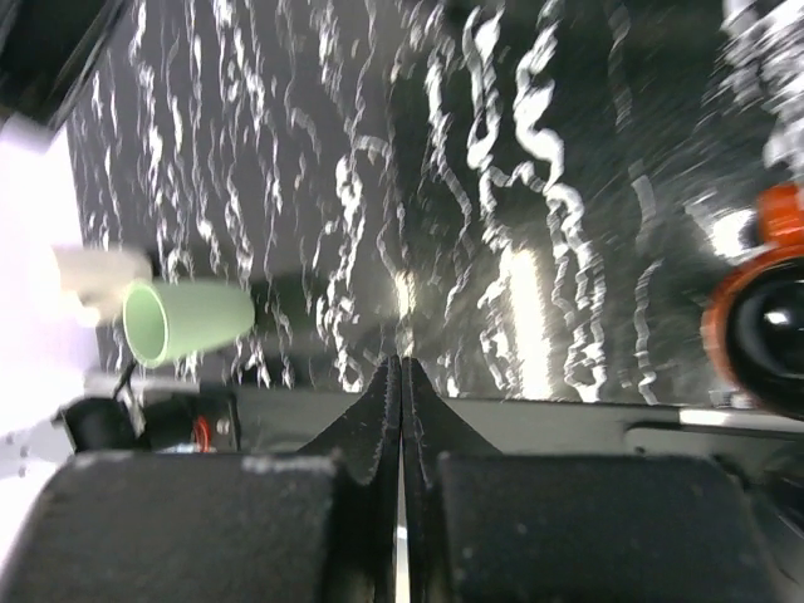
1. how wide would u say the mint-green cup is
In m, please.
0.069 meters
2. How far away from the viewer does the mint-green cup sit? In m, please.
0.431 meters
